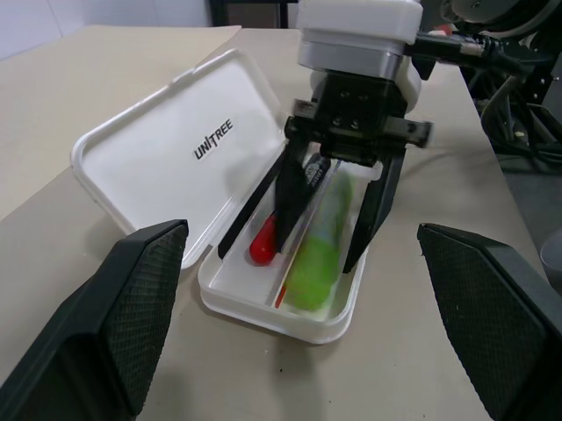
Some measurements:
| range to the lime-green marker at pixel (320, 241) | 22 centimetres |
| depth of the red marker at pixel (263, 245) | 21 centimetres |
| more remote of the spot at (60, 180) and the spot at (311, 264) | the spot at (60, 180) |
| deeper of the spot at (263, 164) and the spot at (320, 245) | the spot at (263, 164) |
| the spot at (153, 141) depth (from camera) | 21 centimetres |
| depth at the spot at (335, 164) | 29 centimetres |
| the spot at (180, 207) distance from viewpoint | 21 centimetres |
